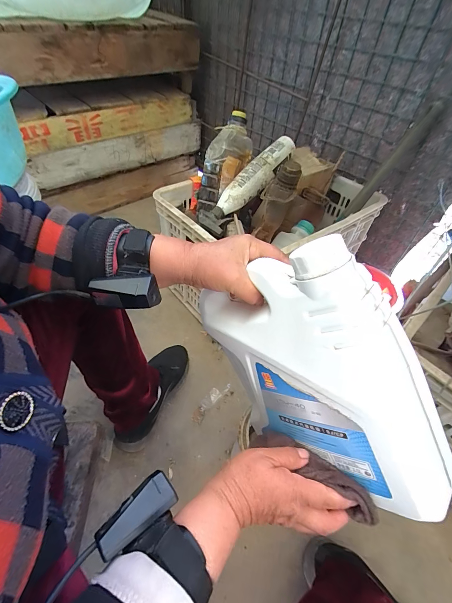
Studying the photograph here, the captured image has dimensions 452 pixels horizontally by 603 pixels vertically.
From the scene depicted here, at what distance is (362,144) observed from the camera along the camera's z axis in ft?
2.43

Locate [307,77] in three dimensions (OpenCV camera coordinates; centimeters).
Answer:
(23.0, -63.4, 79.3)

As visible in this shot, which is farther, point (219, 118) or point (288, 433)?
point (219, 118)

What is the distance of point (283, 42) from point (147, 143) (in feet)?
1.73

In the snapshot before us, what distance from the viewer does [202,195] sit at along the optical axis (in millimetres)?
701

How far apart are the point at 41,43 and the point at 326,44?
72.9 cm

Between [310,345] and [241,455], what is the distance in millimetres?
142

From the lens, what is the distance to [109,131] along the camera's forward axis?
0.92 meters

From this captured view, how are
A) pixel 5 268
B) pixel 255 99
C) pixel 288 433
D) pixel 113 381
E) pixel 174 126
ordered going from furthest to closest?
pixel 174 126, pixel 255 99, pixel 113 381, pixel 288 433, pixel 5 268

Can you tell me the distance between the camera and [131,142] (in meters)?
0.98

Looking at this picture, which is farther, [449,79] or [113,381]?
[449,79]

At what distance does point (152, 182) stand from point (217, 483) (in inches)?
43.57

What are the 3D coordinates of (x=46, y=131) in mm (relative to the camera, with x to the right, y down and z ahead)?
(-522, -495, 815)

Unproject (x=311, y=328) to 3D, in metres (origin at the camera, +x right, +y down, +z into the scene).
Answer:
(0.075, 0.024, 0.248)

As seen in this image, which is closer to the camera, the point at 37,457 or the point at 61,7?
the point at 37,457

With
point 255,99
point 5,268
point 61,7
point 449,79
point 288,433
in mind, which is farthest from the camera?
point 255,99

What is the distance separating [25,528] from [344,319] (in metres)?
0.25

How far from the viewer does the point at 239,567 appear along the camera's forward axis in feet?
1.50

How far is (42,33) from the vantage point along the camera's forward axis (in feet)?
2.30

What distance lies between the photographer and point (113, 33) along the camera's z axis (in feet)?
2.53

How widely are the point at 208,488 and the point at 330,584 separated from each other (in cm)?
25.9

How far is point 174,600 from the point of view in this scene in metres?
0.20

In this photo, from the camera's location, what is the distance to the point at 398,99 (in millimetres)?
662
